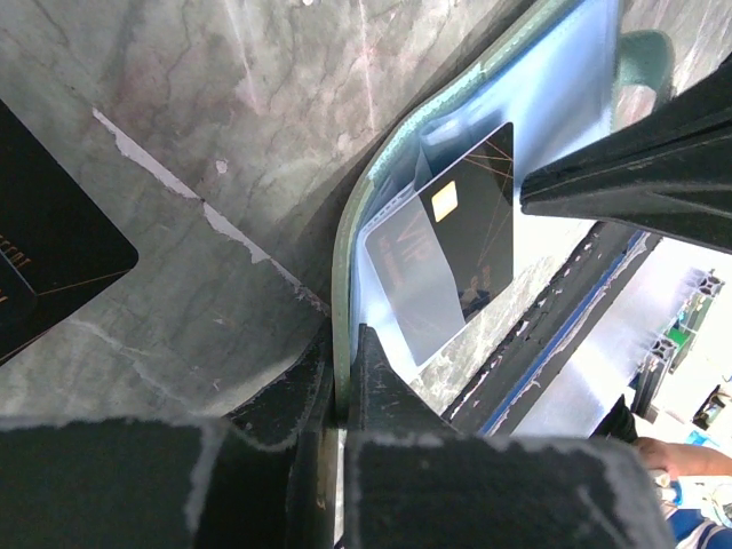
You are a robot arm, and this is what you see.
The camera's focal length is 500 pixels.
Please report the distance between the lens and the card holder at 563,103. 15.7 cm
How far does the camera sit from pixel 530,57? 13.8 cm
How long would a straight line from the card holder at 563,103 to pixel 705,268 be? 63.4 cm
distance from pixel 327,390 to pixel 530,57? 10.8 cm
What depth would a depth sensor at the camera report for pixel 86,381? 10.4 cm
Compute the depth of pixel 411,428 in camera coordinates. 7.6 cm
